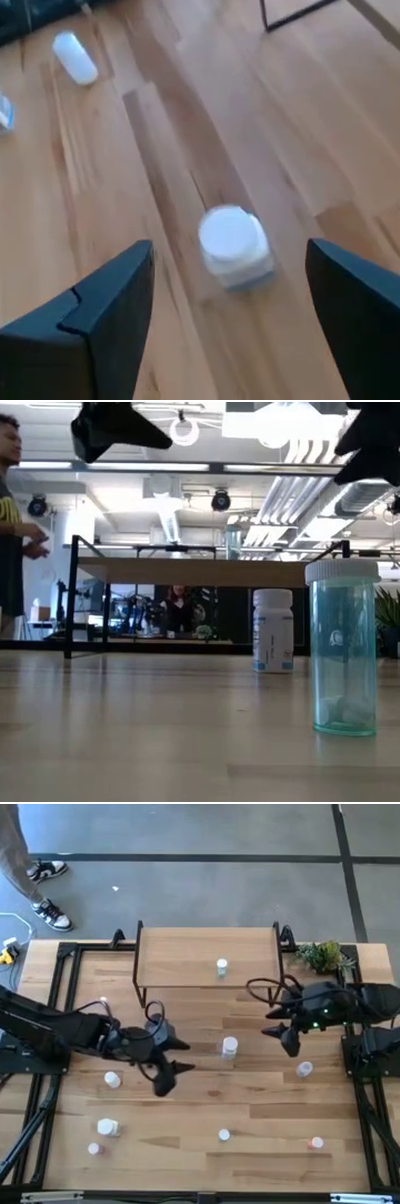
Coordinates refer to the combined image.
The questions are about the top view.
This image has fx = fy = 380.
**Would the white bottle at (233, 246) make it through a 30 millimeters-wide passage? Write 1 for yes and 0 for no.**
0

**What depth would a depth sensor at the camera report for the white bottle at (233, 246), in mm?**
257

